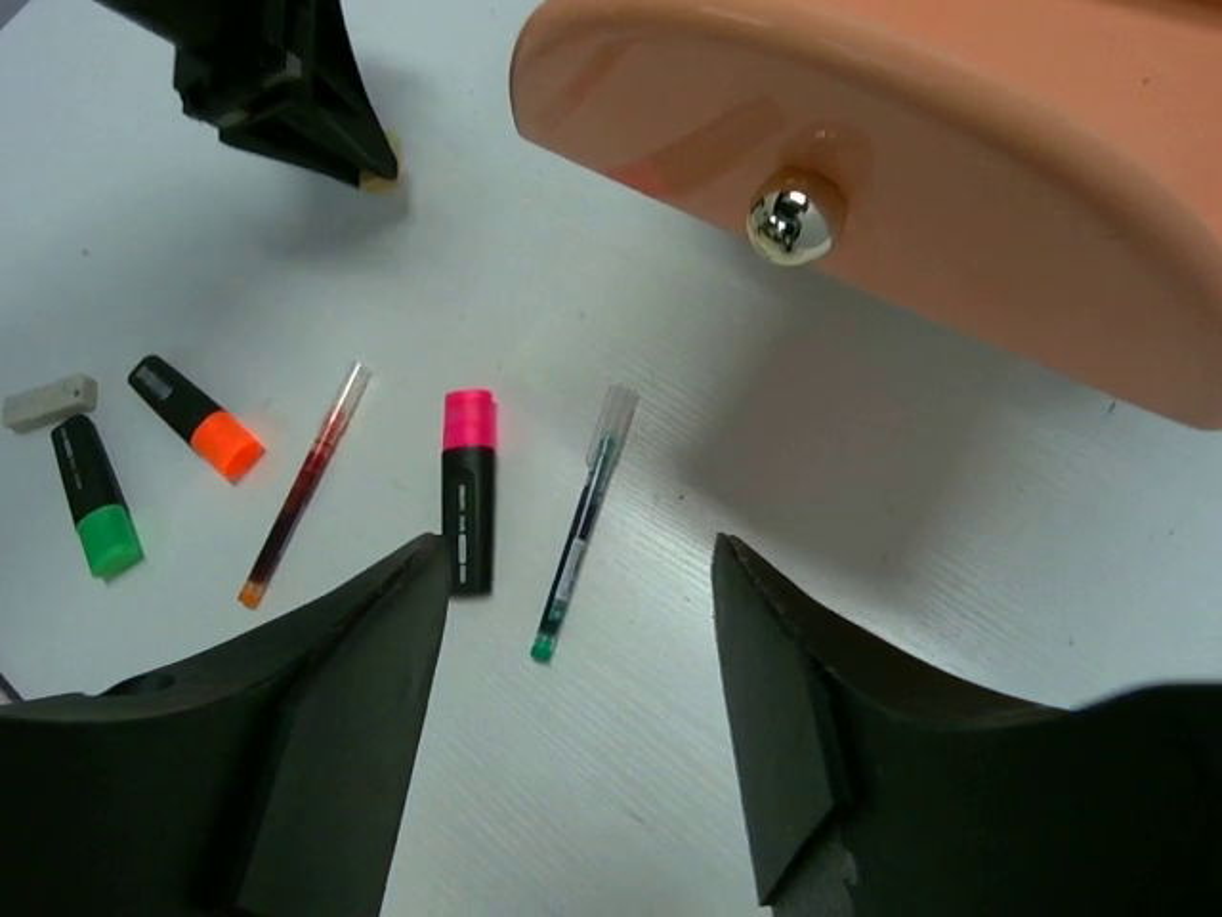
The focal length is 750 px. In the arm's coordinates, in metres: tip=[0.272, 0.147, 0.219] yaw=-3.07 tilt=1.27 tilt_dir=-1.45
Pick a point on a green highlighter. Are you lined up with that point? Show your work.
Green highlighter: at (90, 486)
Where the gripper would land if lowered straight down: (679, 671)
Offset right in the picture ≈ -0.326 m
Offset up in the picture ≈ 0.104 m
Picture right, in the arm's axes = (cos(yaw), sin(yaw)) = (cos(-3.07), sin(-3.07)) = (-0.997, -0.072)
Picture up, in the arm's axes = (-sin(yaw), cos(yaw)) = (0.072, -0.997)
Move = offset right * picture right + offset up * picture up = -0.326 * (-0.997, -0.072) + 0.104 * (0.072, -0.997) = (0.333, -0.080) m
Goal = tip + move = (0.272, 0.147) + (0.333, -0.080) = (0.605, 0.067) m
Distance to move = sqrt(0.333^2 + (-0.080)^2) = 0.342 m
Lined up (within 0.02 m)? 0.342 >= 0.02, so no
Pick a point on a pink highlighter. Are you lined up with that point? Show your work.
Pink highlighter: at (468, 438)
Where the gripper would land if lowered straight down: (679, 671)
Offset right in the picture ≈ -0.101 m
Offset up in the picture ≈ 0.115 m
Picture right, in the arm's axes = (cos(yaw), sin(yaw)) = (cos(-3.07), sin(-3.07)) = (-0.997, -0.072)
Picture up, in the arm's axes = (-sin(yaw), cos(yaw)) = (0.072, -0.997)
Move = offset right * picture right + offset up * picture up = -0.101 * (-0.997, -0.072) + 0.115 * (0.072, -0.997) = (0.109, -0.107) m
Goal = tip + move = (0.272, 0.147) + (0.109, -0.107) = (0.381, 0.040) m
Distance to move = sqrt(0.109^2 + (-0.107)^2) = 0.153 m
Lined up (within 0.02 m)? 0.153 >= 0.02, so no
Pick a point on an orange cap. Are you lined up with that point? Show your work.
Orange cap: at (222, 440)
Where the gripper would land if lowered straight down: (679, 671)
Offset right in the picture ≈ -0.246 m
Offset up in the picture ≈ 0.125 m
Picture right, in the arm's axes = (cos(yaw), sin(yaw)) = (cos(-3.07), sin(-3.07)) = (-0.997, -0.072)
Picture up, in the arm's axes = (-sin(yaw), cos(yaw)) = (0.072, -0.997)
Move = offset right * picture right + offset up * picture up = -0.246 * (-0.997, -0.072) + 0.125 * (0.072, -0.997) = (0.254, -0.107) m
Goal = tip + move = (0.272, 0.147) + (0.254, -0.107) = (0.526, 0.040) m
Distance to move = sqrt(0.254^2 + (-0.107)^2) = 0.276 m
Lined up (within 0.02 m)? 0.276 >= 0.02, so no
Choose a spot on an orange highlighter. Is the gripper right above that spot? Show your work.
Orange highlighter: at (193, 415)
Where the gripper would land if lowered straight down: (679, 671)
Offset right in the picture ≈ -0.267 m
Offset up in the picture ≈ 0.141 m
Picture right, in the arm's axes = (cos(yaw), sin(yaw)) = (cos(-3.07), sin(-3.07)) = (-0.997, -0.072)
Picture up, in the arm's axes = (-sin(yaw), cos(yaw)) = (0.072, -0.997)
Move = offset right * picture right + offset up * picture up = -0.267 * (-0.997, -0.072) + 0.141 * (0.072, -0.997) = (0.276, -0.121) m
Goal = tip + move = (0.272, 0.147) + (0.276, -0.121) = (0.548, 0.026) m
Distance to move = sqrt(0.276^2 + (-0.121)^2) = 0.301 m
Lined up (within 0.02 m)? 0.301 >= 0.02, so no
